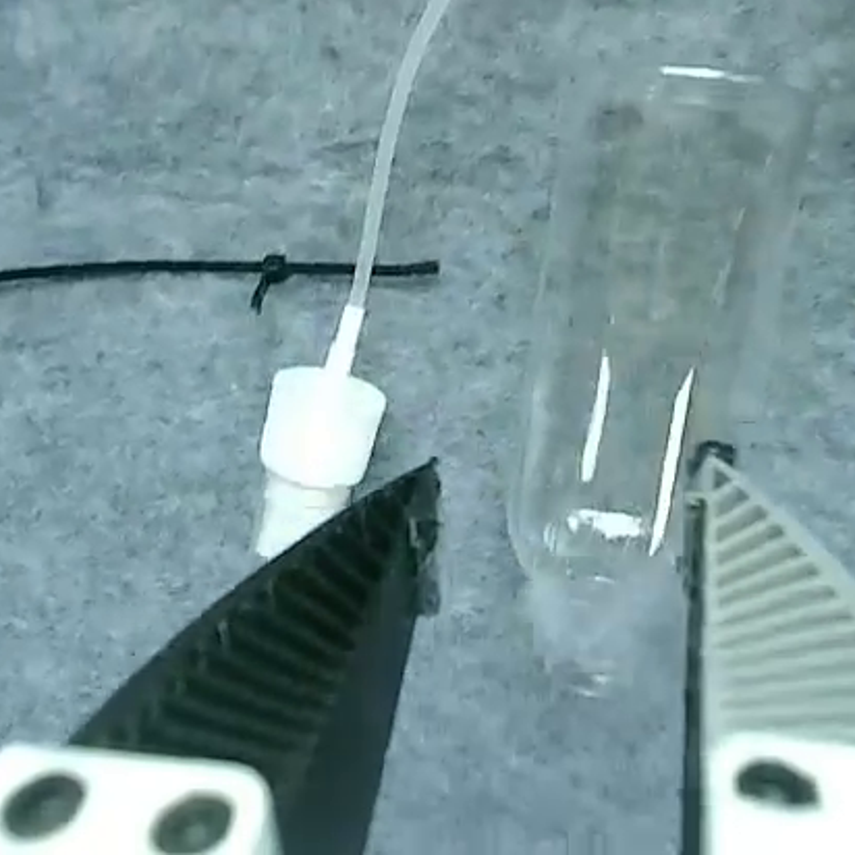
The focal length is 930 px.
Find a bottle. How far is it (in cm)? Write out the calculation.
Pixel: (671, 202)
Edge pixels: (577, 688), (700, 69)
Size in the image = √((700 - 577)² + (688 - 69)²) = 631 px
Actual size ≈ 13.1 cm
Depth = focal length · actual size / size in the image = 930 · 13.1 / 631 = 19.3 cm
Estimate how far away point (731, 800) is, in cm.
7.2
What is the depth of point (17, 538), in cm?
21.6
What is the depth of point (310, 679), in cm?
9.5
